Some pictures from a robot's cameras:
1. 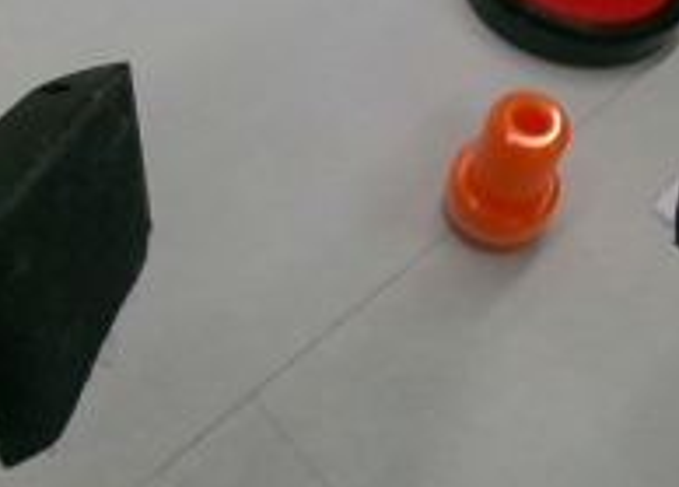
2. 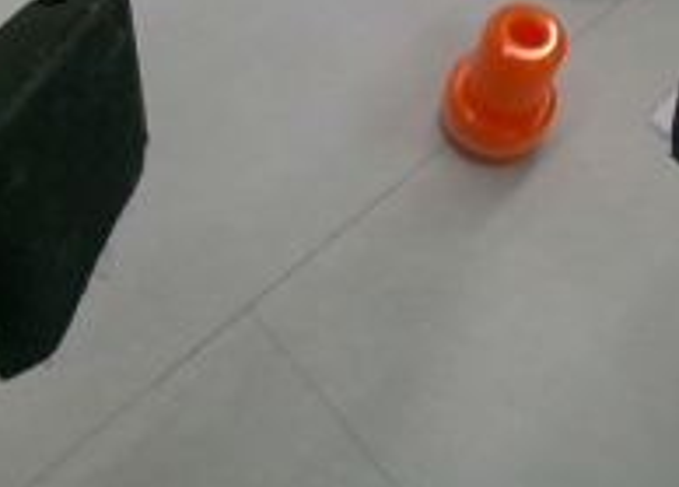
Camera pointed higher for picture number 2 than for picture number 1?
no
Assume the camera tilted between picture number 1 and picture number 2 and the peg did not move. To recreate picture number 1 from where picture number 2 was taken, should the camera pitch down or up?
up
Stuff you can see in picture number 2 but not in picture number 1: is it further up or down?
down
